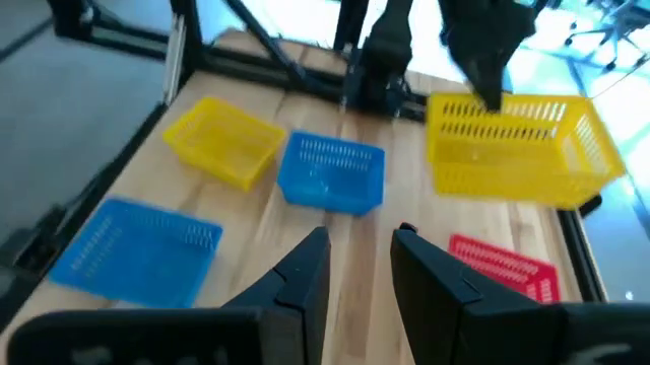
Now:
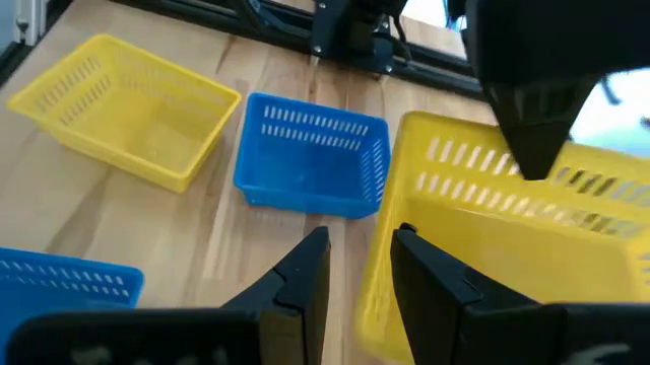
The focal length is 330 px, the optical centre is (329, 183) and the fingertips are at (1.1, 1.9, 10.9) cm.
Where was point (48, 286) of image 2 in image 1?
[165, 235]
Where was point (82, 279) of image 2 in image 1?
[186, 232]
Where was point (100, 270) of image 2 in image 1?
[198, 224]
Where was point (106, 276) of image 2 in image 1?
[202, 230]
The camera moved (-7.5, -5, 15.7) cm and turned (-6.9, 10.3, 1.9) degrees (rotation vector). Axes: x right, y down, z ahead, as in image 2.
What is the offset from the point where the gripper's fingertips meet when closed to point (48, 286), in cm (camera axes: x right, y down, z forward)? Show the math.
Same point in image 1: (165, 235)
Lens distortion: small
With the camera's turn undone = (165, 235) rotated by (6.9, -10.3, -1.9) degrees = (87, 205)
Disparity in y = 205 − 286 = -81 px
Pixels from centre = 205 − 183 = 22 px
Depth = (focal length × move down − pixels from centre × move ahead) ÷ disparity = (330 × (-5) − 22 × 15.7) ÷ (-81) = (-1650 − 345.4) ÷ (-81) = -1995.4 ÷ (-81) = 24.6 cm
Right of the camera ≈ -21.3 cm
Down from the camera ≈ 7.8 cm
Offset = (right, down, depth) − fingertips = (-21.3, 7.8, 24.6) − (1.1, 1.9, 10.9) = (-22.4, 5.9, 13.7) cm
Between the fingers? no
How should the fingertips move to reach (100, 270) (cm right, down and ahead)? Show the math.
Same point in image 1: (198, 224)
Lens distortion: small
With the camera's turn undone = (198, 224) rotated by (6.9, -10.3, -1.9) degrees = (126, 192)
Disparity in y = 192 − 270 = -78 px
Pixels from centre = 192 − 183 = 9 px
Depth = (focal length × move down − pixels from centre × move ahead) ÷ disparity = (330 × (-5) − 9 × 15.7) ÷ (-78) = (-1650 − 141.3) ÷ (-78) = -1791.3 ÷ (-78) = 23.0 cm
Right of the camera ≈ -16.3 cm
Down from the camera ≈ 6.1 cm
Offset = (right, down, depth) − fingertips = (-16.3, 6.1, 23.0) − (1.1, 1.9, 10.9) = (-17.4, 4.2, 12.1) cm
Between the fingers? no
